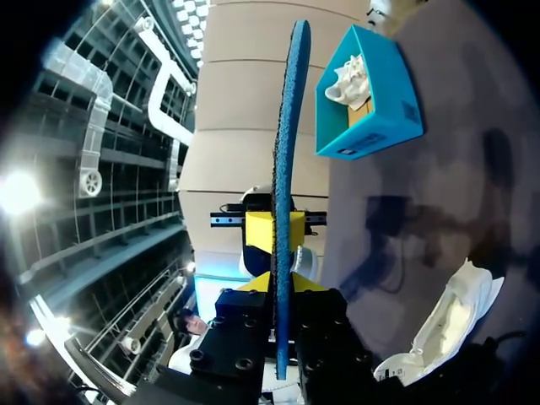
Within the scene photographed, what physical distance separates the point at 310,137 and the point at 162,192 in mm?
5395

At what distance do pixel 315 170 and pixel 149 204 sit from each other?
17.328 ft

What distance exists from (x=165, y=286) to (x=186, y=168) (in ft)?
17.676

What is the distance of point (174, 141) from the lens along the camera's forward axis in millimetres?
4506

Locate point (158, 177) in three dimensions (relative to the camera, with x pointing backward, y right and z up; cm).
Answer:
(-470.6, -402.2, 97.6)

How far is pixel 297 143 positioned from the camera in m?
1.731

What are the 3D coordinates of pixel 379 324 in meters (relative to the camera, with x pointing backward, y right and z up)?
(-0.359, 0.270, -0.324)

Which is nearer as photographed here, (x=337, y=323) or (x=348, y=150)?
(x=337, y=323)

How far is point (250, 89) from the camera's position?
4.899 feet

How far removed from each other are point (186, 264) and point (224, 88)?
621.4 cm

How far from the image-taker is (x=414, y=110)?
0.833 ft

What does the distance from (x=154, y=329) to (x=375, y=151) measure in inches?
269.00

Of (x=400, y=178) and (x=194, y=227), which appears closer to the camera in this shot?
(x=400, y=178)

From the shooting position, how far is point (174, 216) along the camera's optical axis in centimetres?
562.1

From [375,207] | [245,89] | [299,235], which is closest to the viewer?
[299,235]

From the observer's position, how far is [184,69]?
3.915 m

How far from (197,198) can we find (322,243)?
131.1 centimetres

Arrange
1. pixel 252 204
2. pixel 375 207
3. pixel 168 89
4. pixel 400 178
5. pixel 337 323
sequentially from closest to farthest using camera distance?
pixel 337 323
pixel 252 204
pixel 400 178
pixel 375 207
pixel 168 89

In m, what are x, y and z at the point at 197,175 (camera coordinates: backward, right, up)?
(-1.508, -0.792, 0.296)

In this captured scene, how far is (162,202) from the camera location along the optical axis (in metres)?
5.080

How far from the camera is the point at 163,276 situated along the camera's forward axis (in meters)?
4.655

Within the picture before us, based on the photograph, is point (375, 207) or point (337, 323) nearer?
point (337, 323)

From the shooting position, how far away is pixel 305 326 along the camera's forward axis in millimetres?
66
